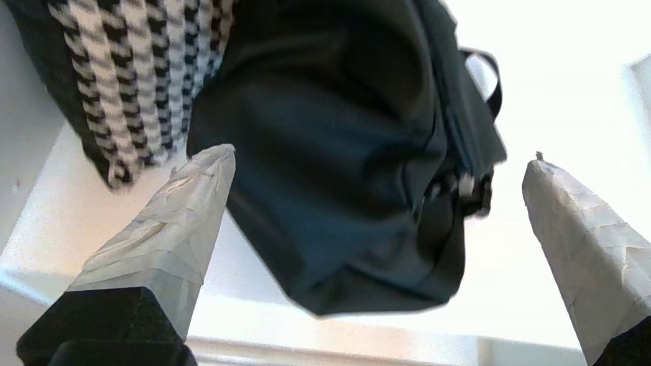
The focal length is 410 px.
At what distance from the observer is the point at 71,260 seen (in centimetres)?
30.9

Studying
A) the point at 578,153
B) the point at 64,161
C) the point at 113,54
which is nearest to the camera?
the point at 113,54

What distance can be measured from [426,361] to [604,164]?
0.514 m

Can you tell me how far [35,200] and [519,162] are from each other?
506 mm

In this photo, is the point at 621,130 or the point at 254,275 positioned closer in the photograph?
the point at 254,275

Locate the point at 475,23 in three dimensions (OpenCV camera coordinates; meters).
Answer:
(0.235, -0.250, 0.620)

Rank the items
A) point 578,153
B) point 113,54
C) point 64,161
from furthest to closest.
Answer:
1. point 578,153
2. point 64,161
3. point 113,54

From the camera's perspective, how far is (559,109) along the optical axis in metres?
0.590

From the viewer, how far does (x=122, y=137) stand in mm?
285

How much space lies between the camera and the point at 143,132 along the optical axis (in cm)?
29.0

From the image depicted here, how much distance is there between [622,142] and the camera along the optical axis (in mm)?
603

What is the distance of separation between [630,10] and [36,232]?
79.4 centimetres

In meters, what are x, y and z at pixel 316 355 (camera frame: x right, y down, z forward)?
(-0.017, 0.326, 0.769)

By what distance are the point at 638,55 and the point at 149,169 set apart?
2.568 ft

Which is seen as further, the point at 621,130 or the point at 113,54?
the point at 621,130

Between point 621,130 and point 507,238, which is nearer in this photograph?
point 507,238

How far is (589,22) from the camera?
611 millimetres

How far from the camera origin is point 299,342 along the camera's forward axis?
76.8 centimetres

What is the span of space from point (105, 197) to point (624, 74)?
821 mm

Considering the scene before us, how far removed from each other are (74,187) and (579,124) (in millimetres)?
645

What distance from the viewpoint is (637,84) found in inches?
27.10

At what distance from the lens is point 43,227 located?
312mm

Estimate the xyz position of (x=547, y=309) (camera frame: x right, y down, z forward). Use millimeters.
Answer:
(237, 135, 421)
